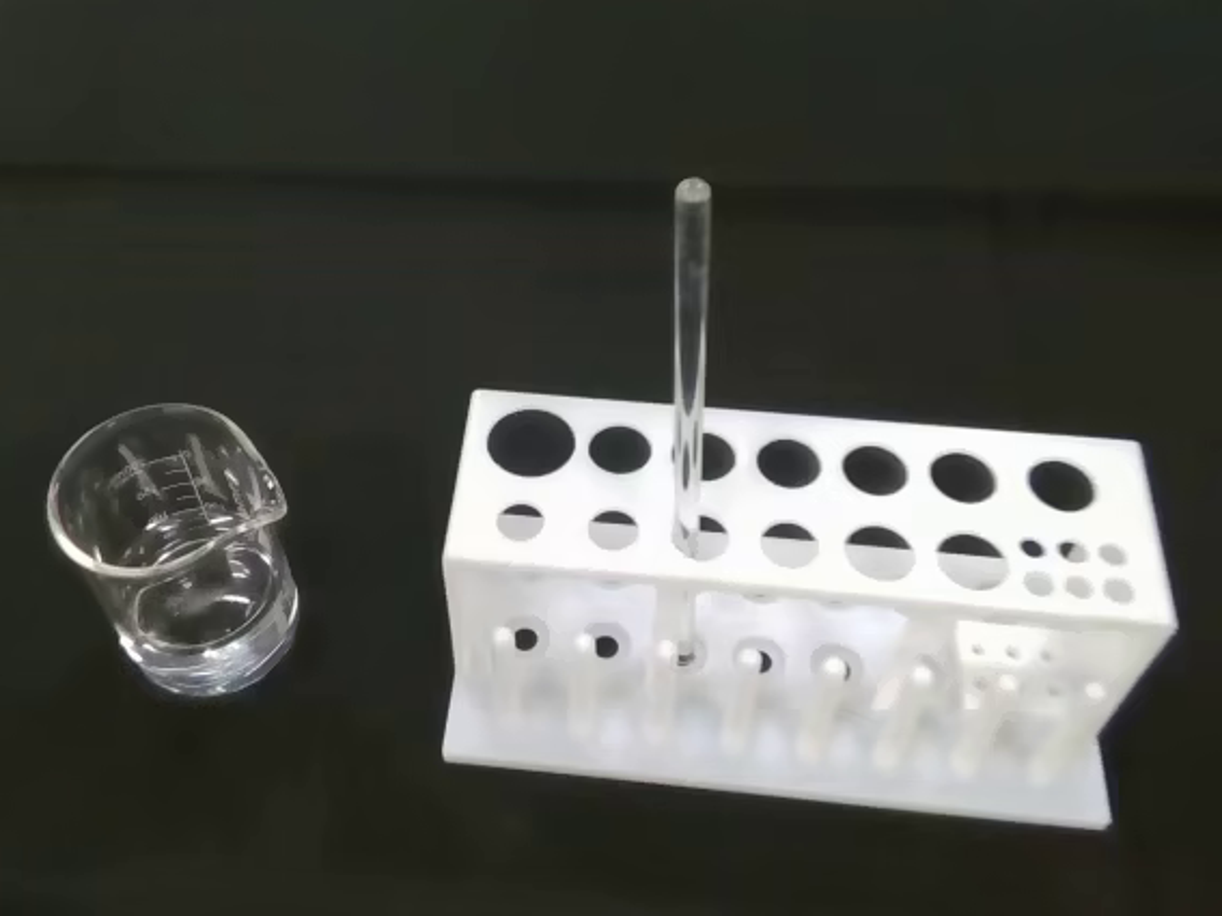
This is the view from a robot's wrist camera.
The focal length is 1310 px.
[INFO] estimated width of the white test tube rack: 13.1 centimeters
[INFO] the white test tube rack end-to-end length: 22.5 centimeters
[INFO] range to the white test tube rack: 40.8 centimeters
